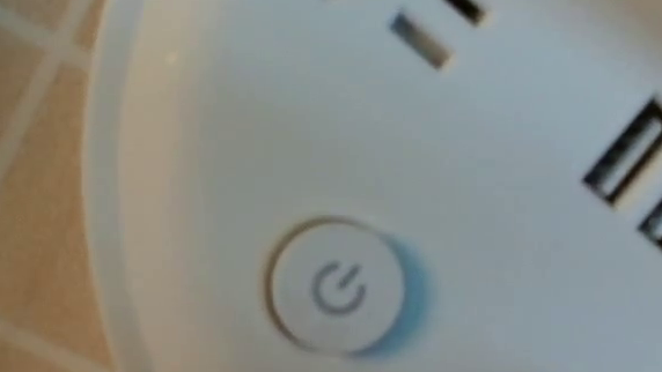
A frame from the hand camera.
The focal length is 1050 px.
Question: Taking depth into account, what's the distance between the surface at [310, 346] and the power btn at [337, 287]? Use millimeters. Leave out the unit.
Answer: 7

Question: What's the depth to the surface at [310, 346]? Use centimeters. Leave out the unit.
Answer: 11.6

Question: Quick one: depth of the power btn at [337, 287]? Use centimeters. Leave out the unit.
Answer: 11.5

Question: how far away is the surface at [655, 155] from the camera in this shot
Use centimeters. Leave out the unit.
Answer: 12.1

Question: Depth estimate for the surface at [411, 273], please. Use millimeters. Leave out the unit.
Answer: 117

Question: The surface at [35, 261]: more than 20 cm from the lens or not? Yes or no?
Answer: no

